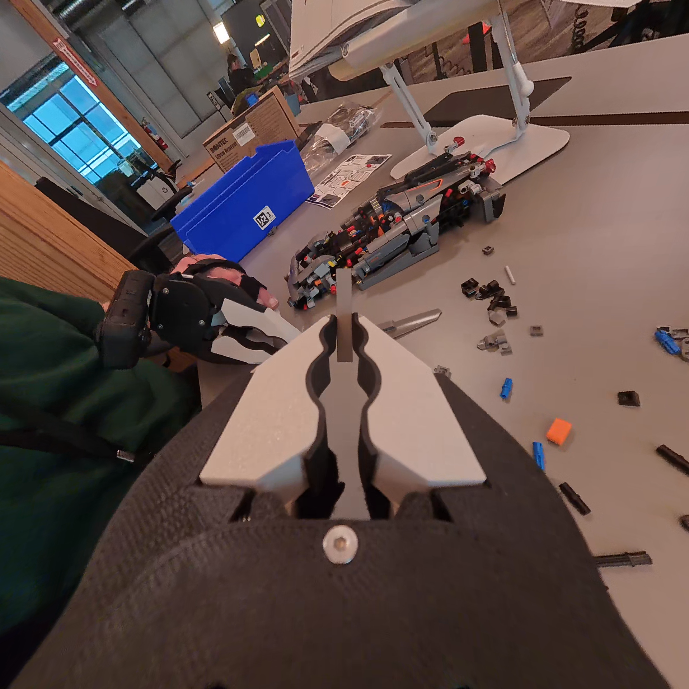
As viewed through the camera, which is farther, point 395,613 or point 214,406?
point 214,406

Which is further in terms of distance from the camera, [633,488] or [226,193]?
[226,193]

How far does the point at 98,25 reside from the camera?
457.5cm

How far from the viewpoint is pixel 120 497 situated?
0.251m

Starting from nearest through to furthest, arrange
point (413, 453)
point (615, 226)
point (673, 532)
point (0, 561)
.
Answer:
point (413, 453) < point (673, 532) < point (0, 561) < point (615, 226)

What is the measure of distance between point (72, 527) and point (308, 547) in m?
0.284

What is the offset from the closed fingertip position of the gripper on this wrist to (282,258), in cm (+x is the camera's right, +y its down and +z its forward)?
(-11.2, -14.0, 36.7)

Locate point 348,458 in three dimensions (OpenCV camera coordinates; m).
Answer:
(0.004, 0.095, 0.240)

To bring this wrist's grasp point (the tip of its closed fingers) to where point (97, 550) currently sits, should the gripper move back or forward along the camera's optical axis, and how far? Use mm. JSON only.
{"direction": "back", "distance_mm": 100}

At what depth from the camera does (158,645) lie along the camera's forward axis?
0.039m

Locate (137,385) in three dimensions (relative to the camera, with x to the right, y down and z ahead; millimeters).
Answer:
(-235, 47, 329)

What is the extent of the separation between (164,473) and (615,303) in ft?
0.943

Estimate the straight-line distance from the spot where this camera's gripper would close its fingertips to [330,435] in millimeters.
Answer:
147

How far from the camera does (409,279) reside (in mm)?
333

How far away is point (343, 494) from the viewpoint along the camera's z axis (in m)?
0.225

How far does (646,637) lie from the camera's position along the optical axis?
126 millimetres

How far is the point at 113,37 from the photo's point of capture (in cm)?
472.2

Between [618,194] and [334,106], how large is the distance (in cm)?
109.0

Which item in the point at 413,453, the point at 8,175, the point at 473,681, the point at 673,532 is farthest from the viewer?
the point at 8,175

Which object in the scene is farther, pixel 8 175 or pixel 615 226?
pixel 8 175

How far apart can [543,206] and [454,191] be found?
0.091 meters

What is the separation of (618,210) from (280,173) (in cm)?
53.4

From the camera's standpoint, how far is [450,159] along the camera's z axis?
13.20 inches

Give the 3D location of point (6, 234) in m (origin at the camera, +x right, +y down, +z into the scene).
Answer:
(-0.652, -0.212, 0.558)

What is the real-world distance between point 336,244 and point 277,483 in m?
0.343

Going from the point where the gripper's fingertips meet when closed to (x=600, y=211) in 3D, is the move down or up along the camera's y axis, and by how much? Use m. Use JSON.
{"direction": "up", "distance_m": 0.106}

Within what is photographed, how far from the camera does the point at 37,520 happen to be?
0.205 m
